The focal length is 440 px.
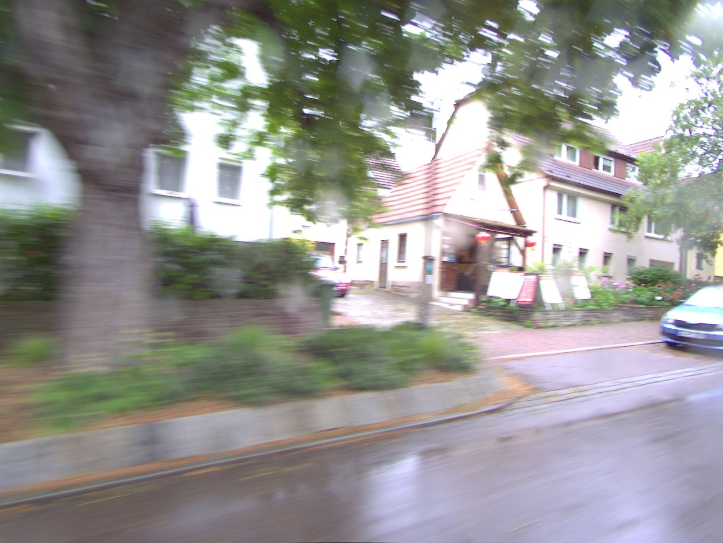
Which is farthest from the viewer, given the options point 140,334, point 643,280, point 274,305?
point 643,280

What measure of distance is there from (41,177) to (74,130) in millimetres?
7913

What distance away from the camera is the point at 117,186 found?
3991mm

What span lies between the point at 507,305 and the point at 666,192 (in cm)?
861

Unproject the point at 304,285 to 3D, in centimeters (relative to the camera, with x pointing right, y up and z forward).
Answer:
(-117, -28, 904)

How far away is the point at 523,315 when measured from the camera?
1292 cm

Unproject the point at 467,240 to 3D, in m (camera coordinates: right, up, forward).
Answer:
(4.74, 1.35, 20.26)

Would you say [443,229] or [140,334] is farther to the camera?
[443,229]

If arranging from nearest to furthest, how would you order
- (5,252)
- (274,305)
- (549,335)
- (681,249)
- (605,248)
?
(5,252)
(274,305)
(549,335)
(605,248)
(681,249)

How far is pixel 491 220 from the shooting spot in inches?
596

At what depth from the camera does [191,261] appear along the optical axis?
768cm

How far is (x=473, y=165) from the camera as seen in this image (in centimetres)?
685

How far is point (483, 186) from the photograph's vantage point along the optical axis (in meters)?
17.2

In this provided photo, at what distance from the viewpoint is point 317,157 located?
5.05 m

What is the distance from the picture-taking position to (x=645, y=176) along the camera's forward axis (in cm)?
1783

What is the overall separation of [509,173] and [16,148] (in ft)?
20.4

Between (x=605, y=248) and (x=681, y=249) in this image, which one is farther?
(x=681, y=249)

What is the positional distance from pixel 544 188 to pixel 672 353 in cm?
1119

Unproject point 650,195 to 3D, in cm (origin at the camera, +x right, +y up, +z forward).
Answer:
(1121, 284, 1772)

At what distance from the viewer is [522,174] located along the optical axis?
21.7 ft

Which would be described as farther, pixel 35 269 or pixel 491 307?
pixel 491 307

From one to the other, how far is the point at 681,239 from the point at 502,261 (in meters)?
12.7

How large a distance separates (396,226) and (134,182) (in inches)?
569
